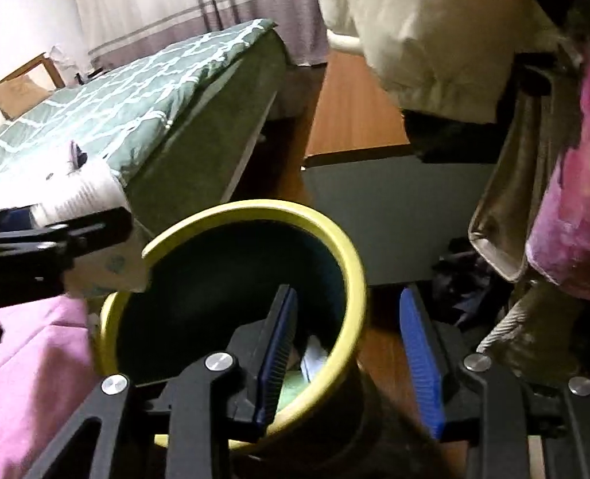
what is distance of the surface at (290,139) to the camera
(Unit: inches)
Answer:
76.2 in
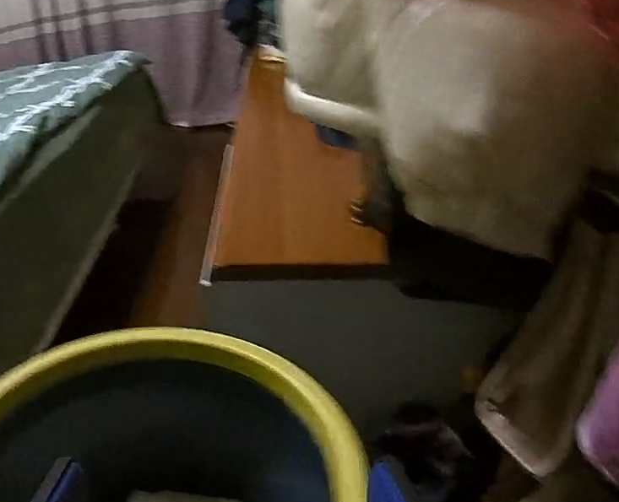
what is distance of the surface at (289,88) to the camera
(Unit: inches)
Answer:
16.2 in
